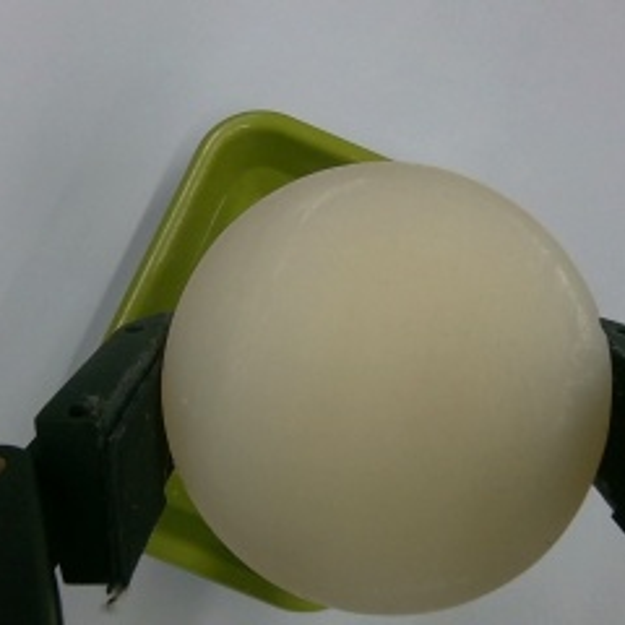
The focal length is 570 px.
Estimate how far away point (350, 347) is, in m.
0.075
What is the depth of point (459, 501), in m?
0.075
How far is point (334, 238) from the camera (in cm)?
7.6
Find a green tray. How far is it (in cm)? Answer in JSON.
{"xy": [264, 149], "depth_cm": 17.9}
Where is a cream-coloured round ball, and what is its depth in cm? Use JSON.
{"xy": [386, 378], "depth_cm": 7.5}
